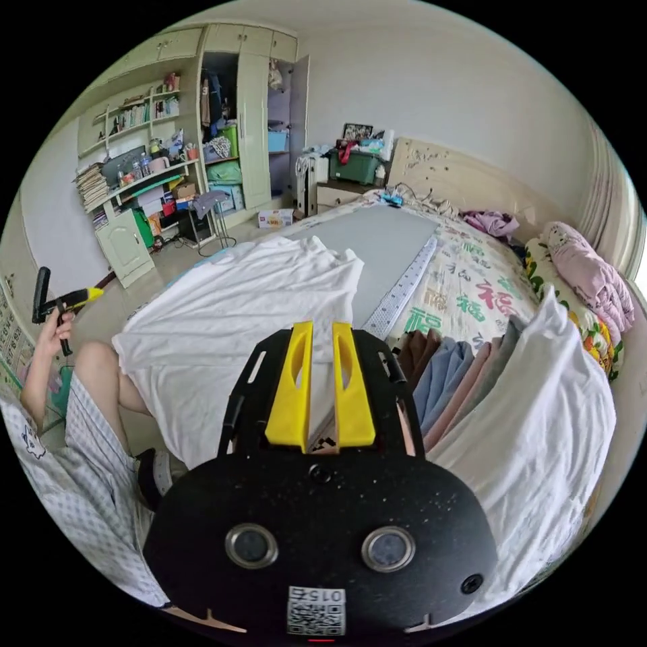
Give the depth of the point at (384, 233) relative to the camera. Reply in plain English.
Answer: The distance from the camera to the point at (384, 233) comes out to 94.9 cm.
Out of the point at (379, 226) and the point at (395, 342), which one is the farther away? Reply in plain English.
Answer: Of the point at (379, 226) and the point at (395, 342), the more distant from the viewpoint is the point at (379, 226).
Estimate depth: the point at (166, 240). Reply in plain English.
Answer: Looking through the camera, the point at (166, 240) is about 217.9 cm away.
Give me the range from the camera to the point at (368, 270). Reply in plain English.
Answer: The point at (368, 270) has a depth from the camera of 68.0 cm.
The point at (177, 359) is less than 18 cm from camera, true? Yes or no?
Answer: no
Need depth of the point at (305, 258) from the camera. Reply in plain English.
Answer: In this image, the depth of the point at (305, 258) is roughly 68.3 cm.
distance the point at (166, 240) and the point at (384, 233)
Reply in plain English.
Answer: The point at (166, 240) and the point at (384, 233) are 309.9 cm apart.
